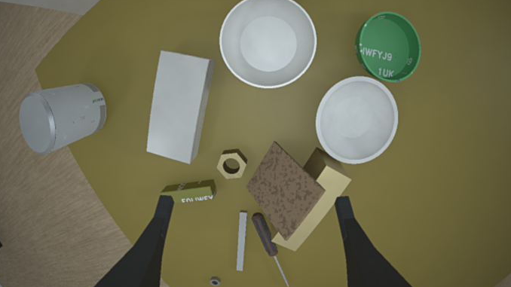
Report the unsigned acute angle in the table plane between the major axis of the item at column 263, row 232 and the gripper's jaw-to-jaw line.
About 70 deg
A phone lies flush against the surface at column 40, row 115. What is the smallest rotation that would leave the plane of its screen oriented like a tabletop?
About 0 deg
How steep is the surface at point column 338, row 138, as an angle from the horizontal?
About 37 deg
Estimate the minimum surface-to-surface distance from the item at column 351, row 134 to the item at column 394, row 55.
About 5 mm
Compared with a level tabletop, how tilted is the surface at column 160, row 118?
About 0 deg
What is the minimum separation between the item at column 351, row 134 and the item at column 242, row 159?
About 90 mm
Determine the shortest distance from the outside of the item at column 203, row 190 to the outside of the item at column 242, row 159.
About 21 mm
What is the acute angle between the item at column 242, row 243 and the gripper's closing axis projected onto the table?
About 86 deg
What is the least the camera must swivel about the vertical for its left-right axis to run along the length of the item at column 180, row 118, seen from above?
About 77 deg
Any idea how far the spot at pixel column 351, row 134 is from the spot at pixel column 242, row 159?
About 136 mm
